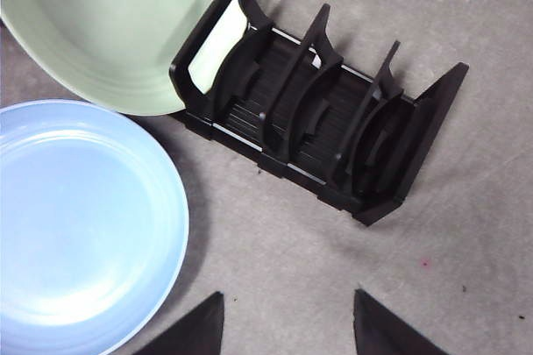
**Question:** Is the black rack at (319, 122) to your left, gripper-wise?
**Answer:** no

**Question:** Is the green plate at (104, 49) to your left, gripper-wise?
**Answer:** yes

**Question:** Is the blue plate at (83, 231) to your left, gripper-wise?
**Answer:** yes

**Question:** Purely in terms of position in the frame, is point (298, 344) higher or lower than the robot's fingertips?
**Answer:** lower

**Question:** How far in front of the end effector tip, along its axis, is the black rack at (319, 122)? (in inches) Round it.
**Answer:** 10 inches

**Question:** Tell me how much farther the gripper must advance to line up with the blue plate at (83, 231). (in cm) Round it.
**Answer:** 18 centimetres

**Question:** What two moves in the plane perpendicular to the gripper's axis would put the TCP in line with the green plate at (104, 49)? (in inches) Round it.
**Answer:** left by 5 inches / up by 3 inches

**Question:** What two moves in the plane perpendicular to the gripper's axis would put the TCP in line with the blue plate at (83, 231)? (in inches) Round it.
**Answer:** left by 6 inches / down by 2 inches

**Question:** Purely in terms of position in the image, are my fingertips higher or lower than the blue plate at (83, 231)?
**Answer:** lower

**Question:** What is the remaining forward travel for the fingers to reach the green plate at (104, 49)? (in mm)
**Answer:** 199 millimetres

